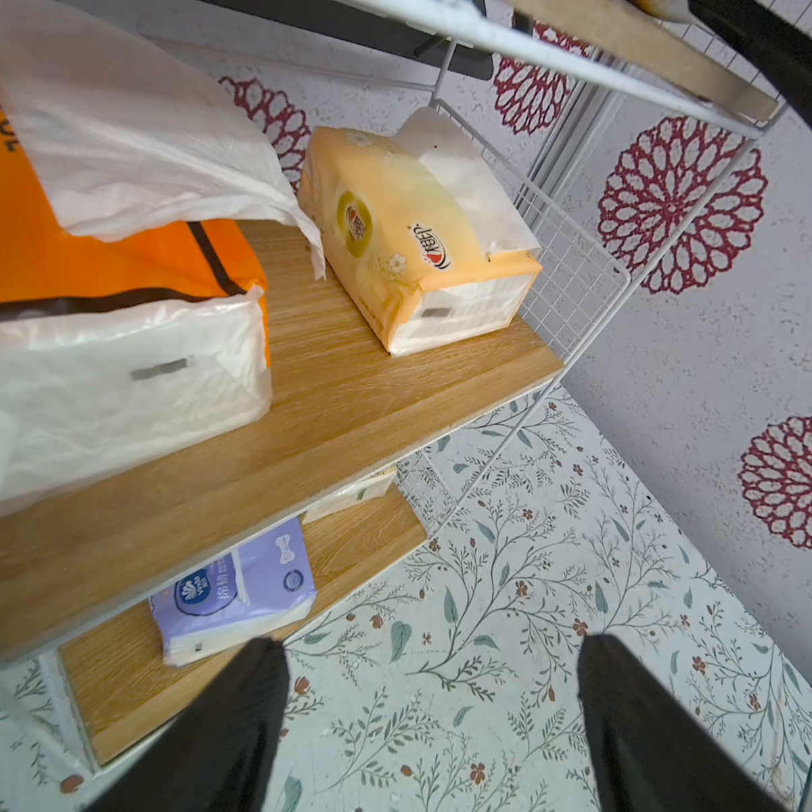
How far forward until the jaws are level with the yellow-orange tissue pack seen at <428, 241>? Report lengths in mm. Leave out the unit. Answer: 171
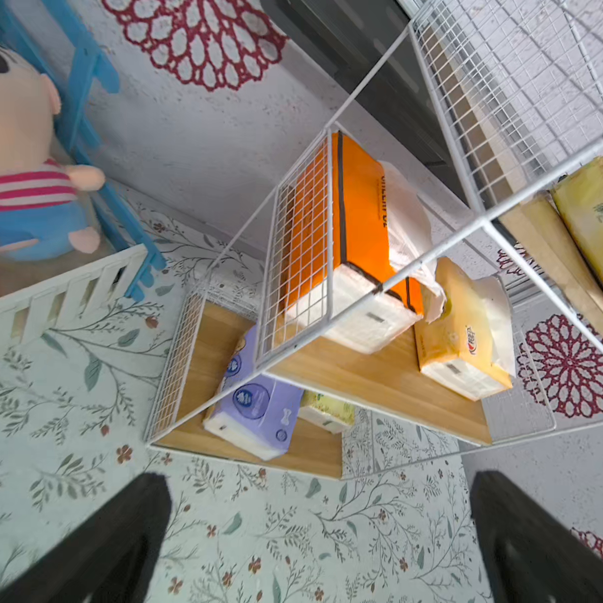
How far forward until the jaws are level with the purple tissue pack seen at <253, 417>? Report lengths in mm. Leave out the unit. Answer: 238
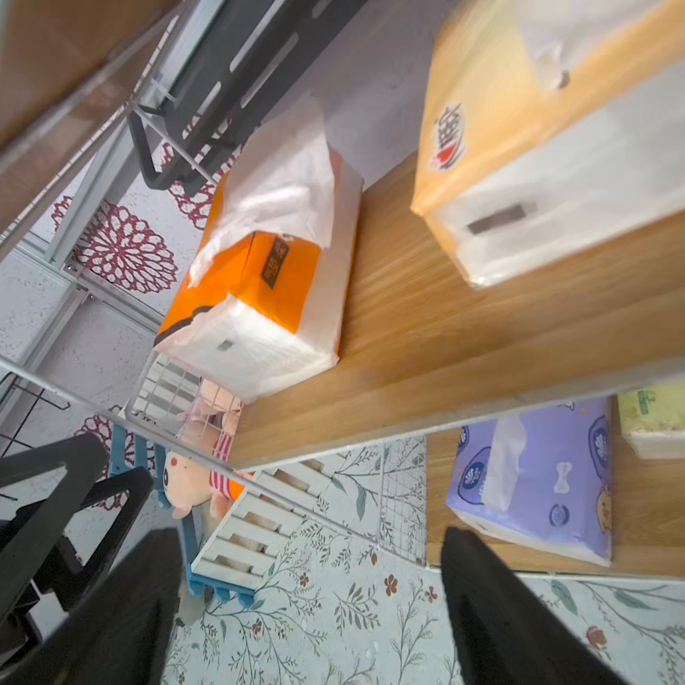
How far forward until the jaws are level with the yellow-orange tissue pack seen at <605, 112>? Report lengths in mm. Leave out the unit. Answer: 52
